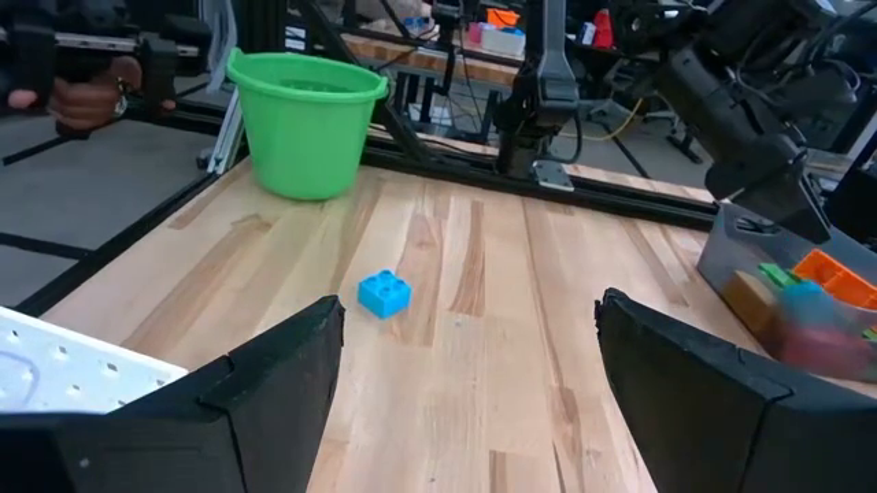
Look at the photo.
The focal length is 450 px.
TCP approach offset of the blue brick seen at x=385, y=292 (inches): 9.1
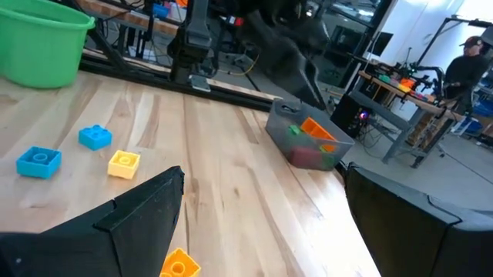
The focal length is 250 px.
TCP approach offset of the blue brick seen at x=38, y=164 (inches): 6.4
